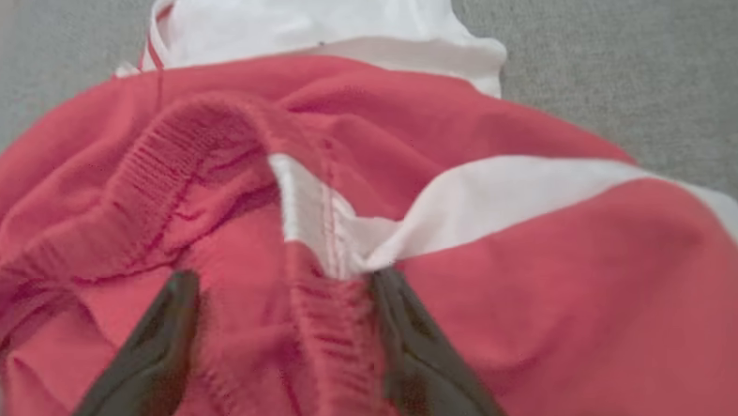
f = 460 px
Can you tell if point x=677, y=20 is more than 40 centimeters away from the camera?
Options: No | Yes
No
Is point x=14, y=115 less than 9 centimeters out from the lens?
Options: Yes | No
No
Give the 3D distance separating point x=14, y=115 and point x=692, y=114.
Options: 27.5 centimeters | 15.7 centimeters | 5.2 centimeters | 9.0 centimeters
27.5 centimeters
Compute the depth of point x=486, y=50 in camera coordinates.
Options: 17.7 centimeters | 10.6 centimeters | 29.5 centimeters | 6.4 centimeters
17.7 centimeters
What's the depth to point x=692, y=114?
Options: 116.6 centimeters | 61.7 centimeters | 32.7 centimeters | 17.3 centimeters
17.3 centimeters
